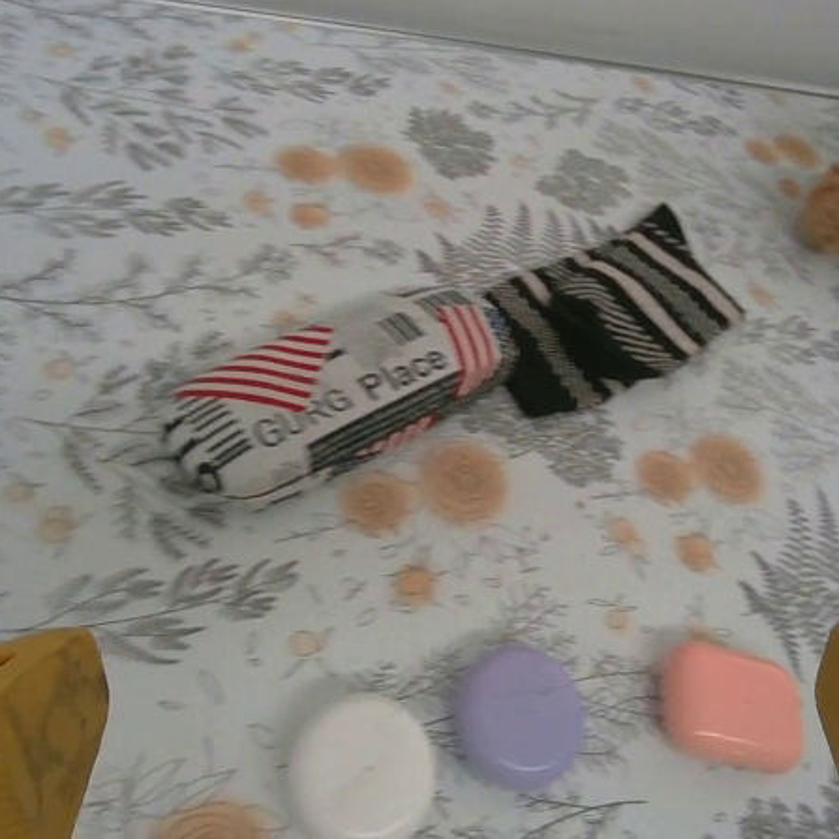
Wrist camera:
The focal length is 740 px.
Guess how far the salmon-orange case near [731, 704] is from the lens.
About 29 cm
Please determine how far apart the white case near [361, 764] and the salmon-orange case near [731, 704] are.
About 15 cm
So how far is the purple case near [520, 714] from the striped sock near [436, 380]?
About 13 cm
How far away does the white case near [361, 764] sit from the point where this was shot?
About 24 cm
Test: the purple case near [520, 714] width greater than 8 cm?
No
